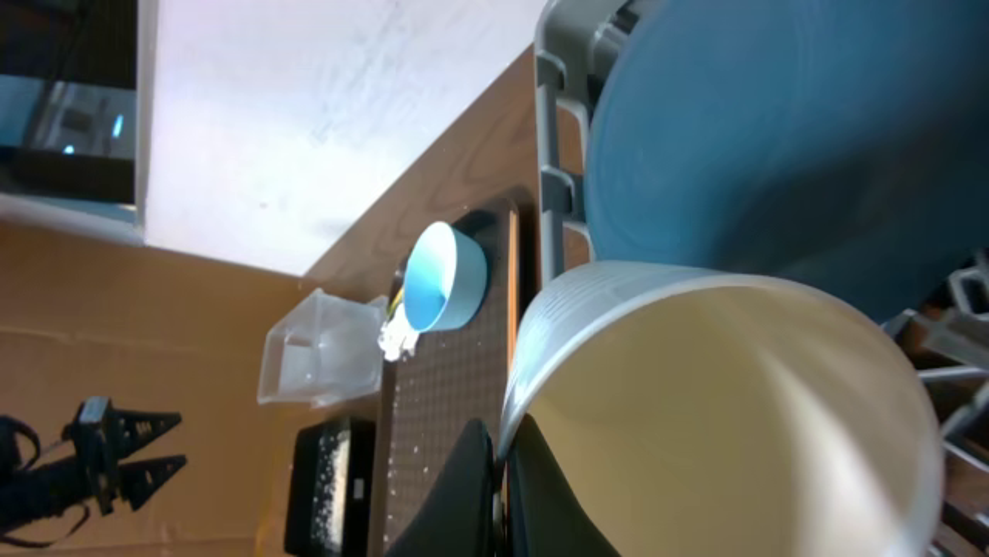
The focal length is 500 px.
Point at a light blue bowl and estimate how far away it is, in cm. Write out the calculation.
Location: (435, 269)
Edges: (438, 329), (452, 230)
Size in pixels = sqrt((452 - 438)^2 + (329 - 230)^2) = 100 px
Physical size ≈ 10.7 cm
Depth = focal length * physical size / size in pixels = 500 * 10.7 / 100 = 53.5 cm
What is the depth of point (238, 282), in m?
1.209
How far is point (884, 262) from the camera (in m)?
0.160
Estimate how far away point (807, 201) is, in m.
0.166
